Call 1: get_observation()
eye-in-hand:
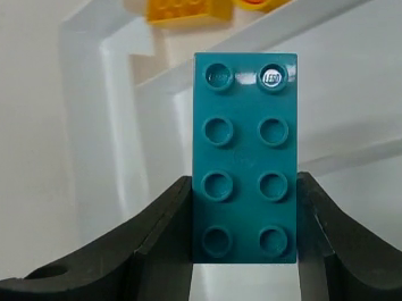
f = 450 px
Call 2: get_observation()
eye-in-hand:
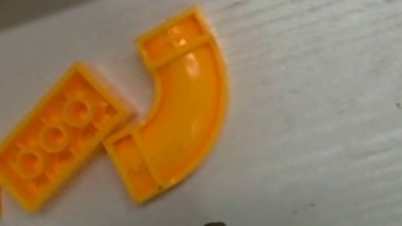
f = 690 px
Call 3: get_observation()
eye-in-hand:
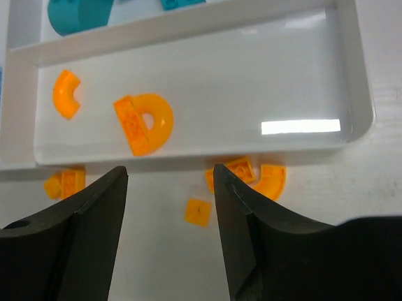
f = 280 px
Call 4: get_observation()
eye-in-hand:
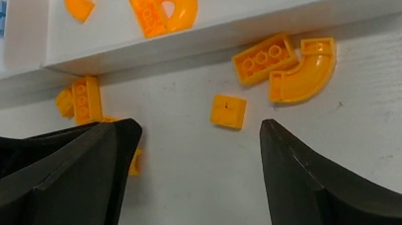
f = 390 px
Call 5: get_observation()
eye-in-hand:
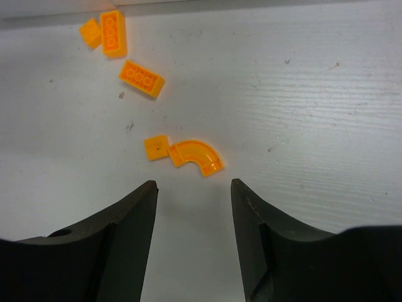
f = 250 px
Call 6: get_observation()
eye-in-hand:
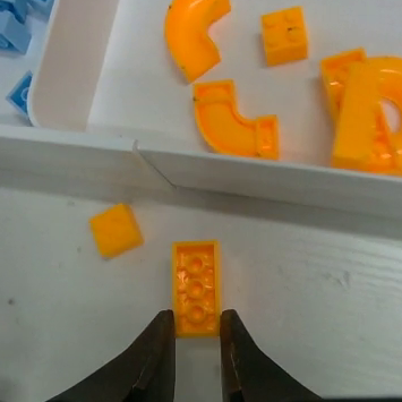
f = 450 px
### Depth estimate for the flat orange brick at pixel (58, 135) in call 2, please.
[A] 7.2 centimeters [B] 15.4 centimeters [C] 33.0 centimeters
B

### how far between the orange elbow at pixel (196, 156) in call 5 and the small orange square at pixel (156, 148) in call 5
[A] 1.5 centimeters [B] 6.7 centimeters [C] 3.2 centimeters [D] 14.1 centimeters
C

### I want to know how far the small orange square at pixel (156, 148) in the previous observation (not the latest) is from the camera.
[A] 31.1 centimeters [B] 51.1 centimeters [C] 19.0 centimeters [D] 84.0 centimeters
C

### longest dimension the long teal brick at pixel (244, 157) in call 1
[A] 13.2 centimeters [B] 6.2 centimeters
B

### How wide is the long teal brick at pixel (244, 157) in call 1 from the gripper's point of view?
3.0 centimeters

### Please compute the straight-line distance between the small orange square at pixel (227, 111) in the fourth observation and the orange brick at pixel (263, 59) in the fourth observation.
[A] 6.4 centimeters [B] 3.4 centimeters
B

